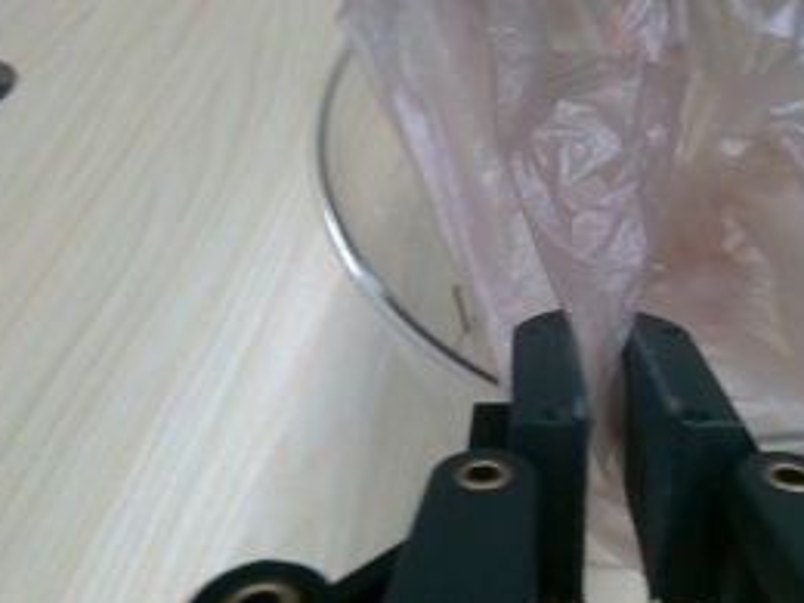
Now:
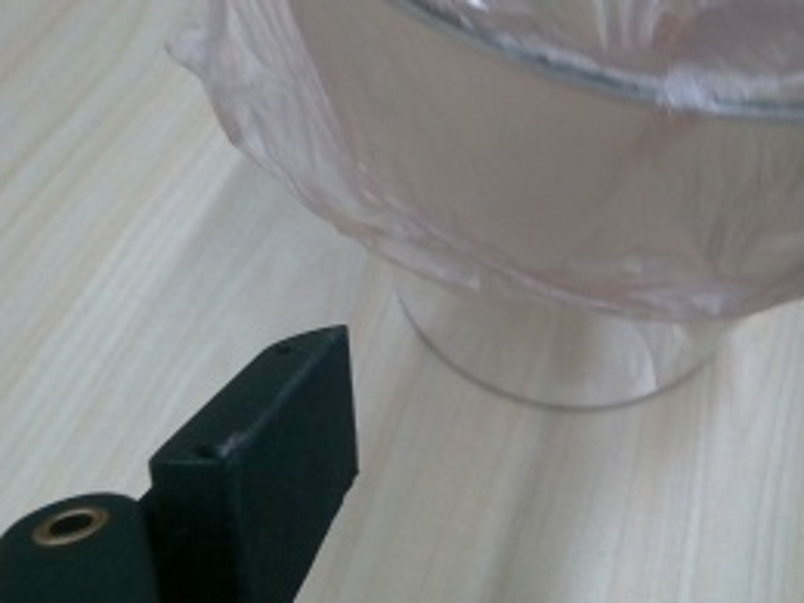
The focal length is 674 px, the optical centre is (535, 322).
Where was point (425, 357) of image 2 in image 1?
hidden
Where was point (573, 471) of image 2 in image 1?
out of view
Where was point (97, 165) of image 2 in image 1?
[123, 360]
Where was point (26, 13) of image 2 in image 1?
[51, 219]
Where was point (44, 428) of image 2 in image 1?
out of view
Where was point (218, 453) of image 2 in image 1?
on the gripper
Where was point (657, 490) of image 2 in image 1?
out of view
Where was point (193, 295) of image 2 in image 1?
[219, 479]
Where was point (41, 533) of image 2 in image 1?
on the gripper
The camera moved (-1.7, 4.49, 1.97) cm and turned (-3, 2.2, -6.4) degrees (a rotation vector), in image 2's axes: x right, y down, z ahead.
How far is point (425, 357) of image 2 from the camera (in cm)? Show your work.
In image 1: hidden, so can't triangulate
Estimated depth ~ 24.7 cm
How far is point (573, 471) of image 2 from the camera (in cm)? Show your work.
In image 1: out of view, so can't triangulate
Estimated depth ~ 23.3 cm
